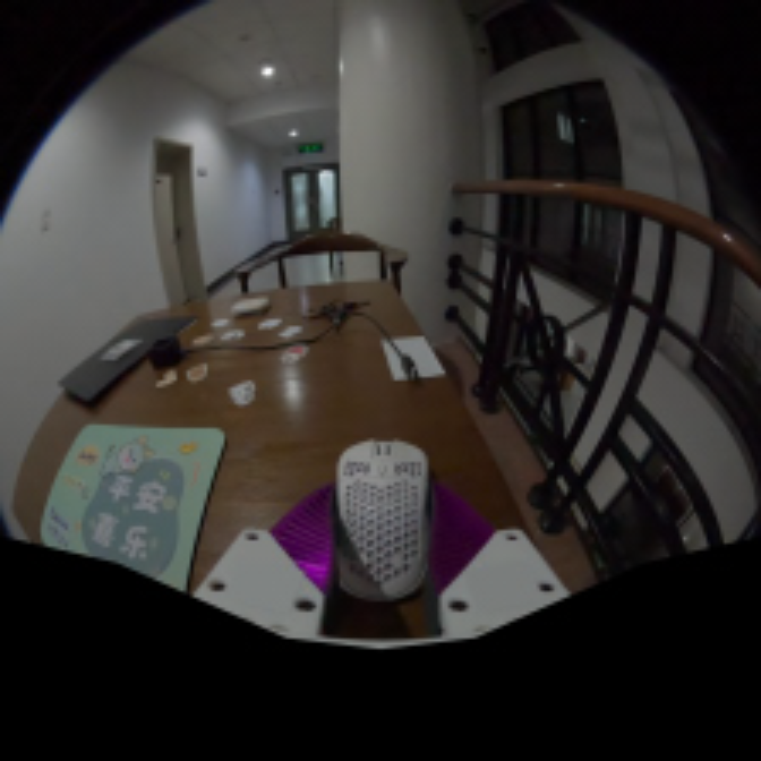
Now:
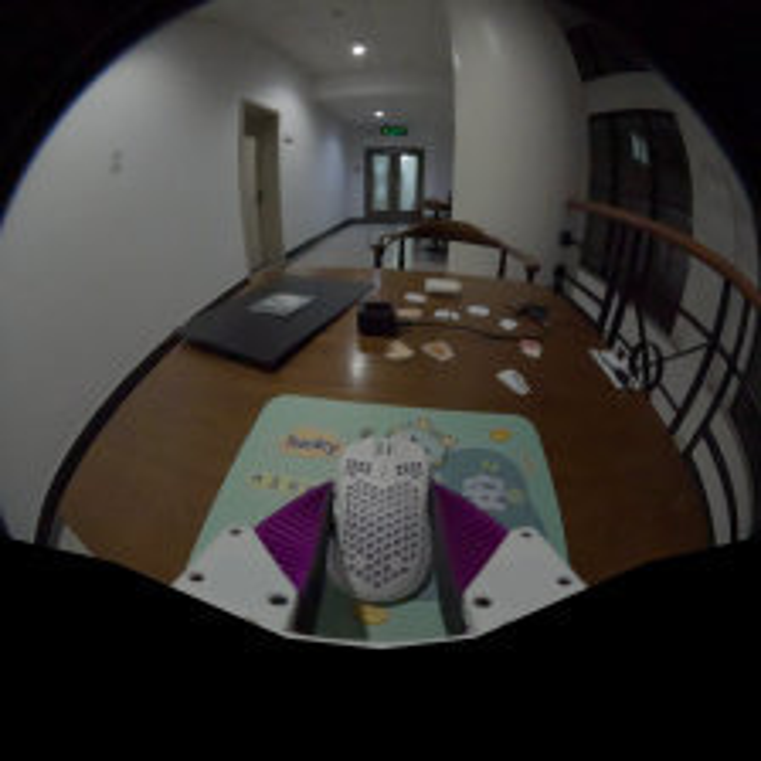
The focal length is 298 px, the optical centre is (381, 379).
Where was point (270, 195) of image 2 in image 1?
[186, 230]
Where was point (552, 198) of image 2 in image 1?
[435, 189]
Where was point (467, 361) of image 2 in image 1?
[214, 379]
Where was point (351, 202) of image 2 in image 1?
[273, 225]
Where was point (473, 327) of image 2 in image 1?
[248, 343]
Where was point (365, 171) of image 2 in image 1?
[284, 193]
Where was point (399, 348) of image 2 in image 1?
[169, 376]
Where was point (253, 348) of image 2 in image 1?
[86, 391]
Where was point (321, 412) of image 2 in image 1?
[99, 435]
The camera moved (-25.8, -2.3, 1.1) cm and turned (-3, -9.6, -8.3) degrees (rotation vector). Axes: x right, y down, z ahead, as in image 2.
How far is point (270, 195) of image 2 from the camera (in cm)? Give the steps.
In image 1: (186, 230)
Lens distortion: too large to triangulate
Depth by eye ≈ 288.6 cm
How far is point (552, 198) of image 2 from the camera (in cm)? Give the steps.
In image 1: (435, 189)
Lens distortion: too large to triangulate
Depth by eye ≈ 108.8 cm
